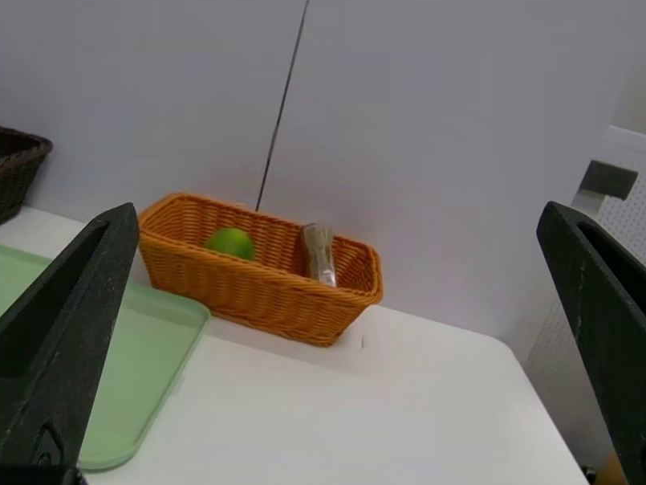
Need depth of the spot at pixel (160, 454) from the camera. (Unit: centimetres)
=> 38.5cm
How much more remote from the camera is the spot at pixel (357, 338) than the spot at pixel (242, 421) (centimetres)?
=> 21.2cm
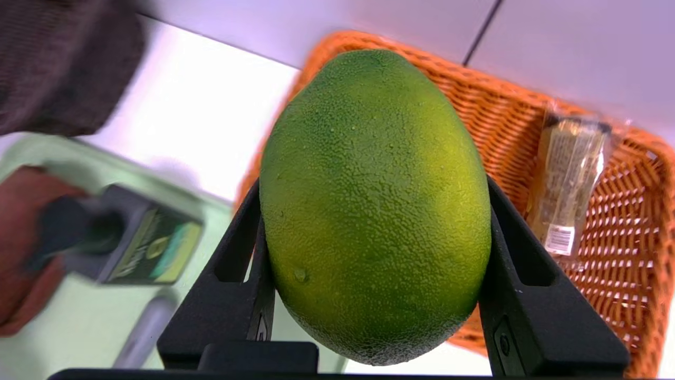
Need depth of the spot at pixel (133, 251) from the camera. (Unit: centimetres)
=> 22.4cm
How much more remote from the camera is the spot at pixel (199, 203) than the spot at pixel (79, 259) (centimetres)?
=> 12.2cm
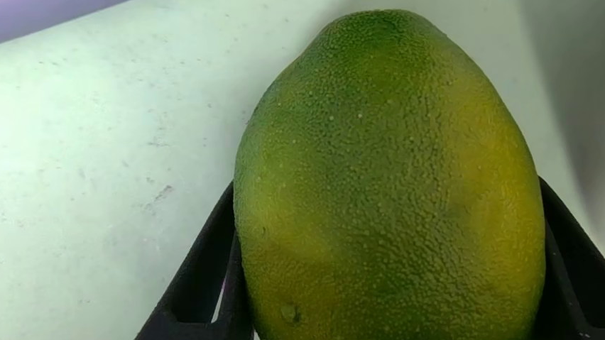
Need depth of the spot at pixel (339, 184) from the camera. (Unit: centimetres)
=> 8.3cm
How much more remote from the camera is the spot at pixel (166, 38) than the spot at pixel (447, 255) (centimetres)?
=> 5.3cm
